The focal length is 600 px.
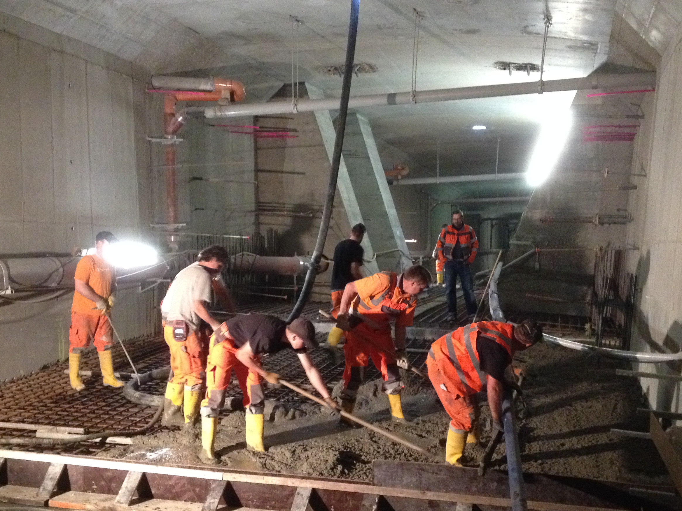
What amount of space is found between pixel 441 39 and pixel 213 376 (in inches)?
262

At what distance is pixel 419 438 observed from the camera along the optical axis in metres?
5.11

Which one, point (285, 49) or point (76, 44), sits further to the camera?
point (285, 49)

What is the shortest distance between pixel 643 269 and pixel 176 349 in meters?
5.54

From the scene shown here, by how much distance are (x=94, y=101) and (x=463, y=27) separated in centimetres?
536

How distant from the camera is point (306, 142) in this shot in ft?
42.2

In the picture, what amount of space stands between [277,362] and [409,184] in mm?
12327

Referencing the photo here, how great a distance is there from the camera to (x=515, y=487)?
297cm

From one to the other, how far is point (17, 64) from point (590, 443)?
759 centimetres

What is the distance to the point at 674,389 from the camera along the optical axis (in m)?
5.08

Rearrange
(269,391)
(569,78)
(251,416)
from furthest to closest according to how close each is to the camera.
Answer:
(569,78)
(269,391)
(251,416)

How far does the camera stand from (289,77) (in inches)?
477

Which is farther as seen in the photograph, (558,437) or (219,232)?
(219,232)

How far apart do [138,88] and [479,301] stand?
666cm

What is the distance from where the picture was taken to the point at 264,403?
16.8 ft

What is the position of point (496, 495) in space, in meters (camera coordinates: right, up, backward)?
(1.04, -1.61, -3.90)

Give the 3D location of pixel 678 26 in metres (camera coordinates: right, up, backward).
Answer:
(3.48, 2.37, -6.14)

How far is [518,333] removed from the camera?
412 cm

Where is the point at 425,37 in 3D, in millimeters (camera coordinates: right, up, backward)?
(1306, 3330, -9313)

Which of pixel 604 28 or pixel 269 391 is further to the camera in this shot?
pixel 604 28

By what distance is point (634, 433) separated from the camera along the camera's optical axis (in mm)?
3454

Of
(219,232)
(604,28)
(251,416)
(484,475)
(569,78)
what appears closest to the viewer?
(484,475)

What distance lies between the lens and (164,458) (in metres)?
4.85
